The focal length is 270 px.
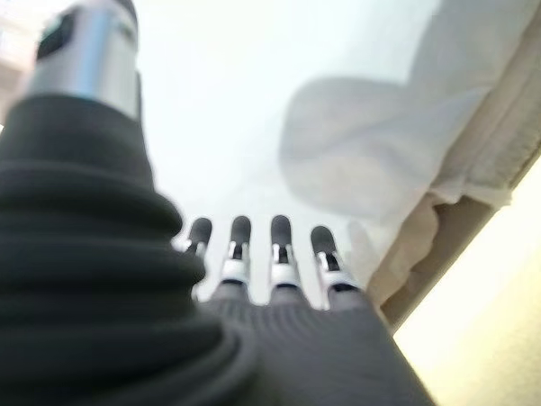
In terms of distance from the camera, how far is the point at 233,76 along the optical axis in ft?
1.199

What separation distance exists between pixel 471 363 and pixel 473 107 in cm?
46.2

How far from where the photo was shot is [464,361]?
1.725 ft

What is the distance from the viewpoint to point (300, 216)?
0.363 metres

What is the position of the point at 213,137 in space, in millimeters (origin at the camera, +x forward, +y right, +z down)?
(392, -85, -97)

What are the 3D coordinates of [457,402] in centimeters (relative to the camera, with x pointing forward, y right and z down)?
(52.4, 34.1, 36.6)

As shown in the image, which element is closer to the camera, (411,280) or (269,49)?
(269,49)

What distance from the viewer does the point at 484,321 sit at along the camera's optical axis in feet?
1.692

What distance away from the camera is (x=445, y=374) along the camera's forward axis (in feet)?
1.769

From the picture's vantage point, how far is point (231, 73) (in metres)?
0.366

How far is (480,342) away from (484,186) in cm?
31.9

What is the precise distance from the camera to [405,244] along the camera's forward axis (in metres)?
0.434

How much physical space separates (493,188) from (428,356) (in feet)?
1.211

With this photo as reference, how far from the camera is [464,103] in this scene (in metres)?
0.310

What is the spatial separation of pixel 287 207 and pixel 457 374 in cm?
47.3

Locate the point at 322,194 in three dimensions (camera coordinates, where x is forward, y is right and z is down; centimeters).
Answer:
(34.8, 6.4, -1.0)

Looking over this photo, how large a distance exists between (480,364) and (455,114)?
463 millimetres

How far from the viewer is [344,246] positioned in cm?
36.3
